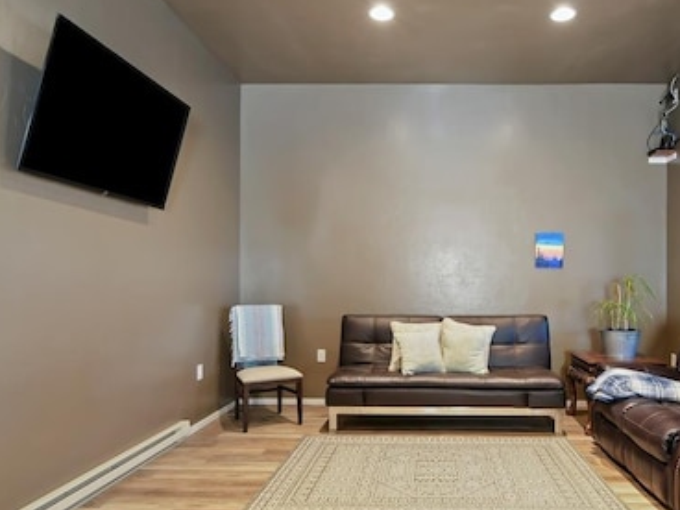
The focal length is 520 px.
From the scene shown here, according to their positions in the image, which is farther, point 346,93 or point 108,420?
point 346,93

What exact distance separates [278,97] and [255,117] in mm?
290

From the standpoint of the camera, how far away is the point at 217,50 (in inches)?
183

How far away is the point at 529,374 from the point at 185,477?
8.52 ft

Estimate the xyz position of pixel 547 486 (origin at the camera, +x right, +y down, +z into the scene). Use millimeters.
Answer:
(1193, 1333, 2788)

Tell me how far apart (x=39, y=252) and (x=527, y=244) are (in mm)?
3815

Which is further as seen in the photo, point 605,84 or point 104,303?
point 605,84

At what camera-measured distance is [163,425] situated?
3804 mm

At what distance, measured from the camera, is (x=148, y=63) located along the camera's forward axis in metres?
3.73

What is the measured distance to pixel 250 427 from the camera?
4.39 m

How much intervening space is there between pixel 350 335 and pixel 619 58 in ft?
10.9

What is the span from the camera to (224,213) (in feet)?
16.3

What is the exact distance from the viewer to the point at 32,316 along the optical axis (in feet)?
8.77

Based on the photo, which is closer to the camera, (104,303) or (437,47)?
(104,303)

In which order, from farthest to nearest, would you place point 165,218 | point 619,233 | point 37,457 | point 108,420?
point 619,233 > point 165,218 > point 108,420 > point 37,457

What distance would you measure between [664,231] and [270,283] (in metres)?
3.82

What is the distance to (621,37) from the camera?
382cm

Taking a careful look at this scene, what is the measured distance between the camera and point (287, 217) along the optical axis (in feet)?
17.2

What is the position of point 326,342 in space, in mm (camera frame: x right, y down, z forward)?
(-104, 855, 5103)

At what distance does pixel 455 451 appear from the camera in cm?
350

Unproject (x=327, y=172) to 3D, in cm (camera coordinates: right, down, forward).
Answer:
(-8, -78, 519)

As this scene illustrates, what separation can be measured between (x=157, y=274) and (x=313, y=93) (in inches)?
95.2

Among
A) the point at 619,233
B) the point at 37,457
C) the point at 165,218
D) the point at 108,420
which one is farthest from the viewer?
the point at 619,233
